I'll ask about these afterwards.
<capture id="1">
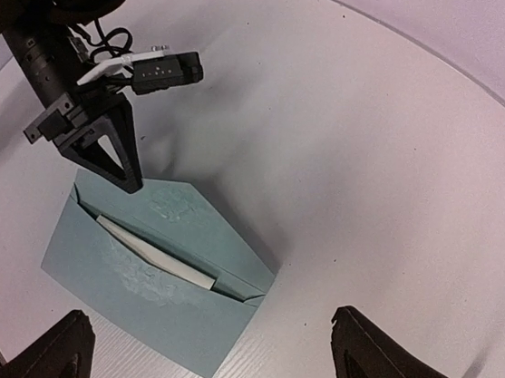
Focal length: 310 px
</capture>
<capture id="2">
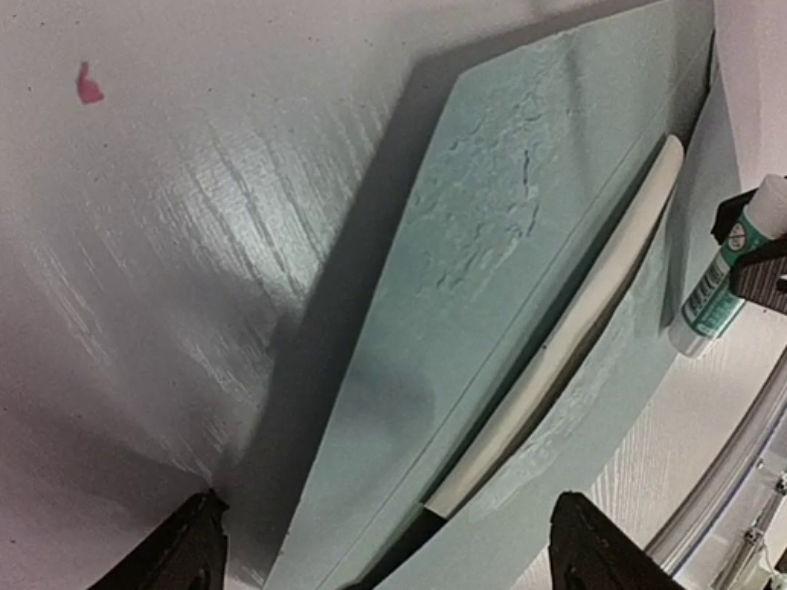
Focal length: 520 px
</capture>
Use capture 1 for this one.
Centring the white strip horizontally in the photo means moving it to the right.
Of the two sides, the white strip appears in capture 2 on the right.
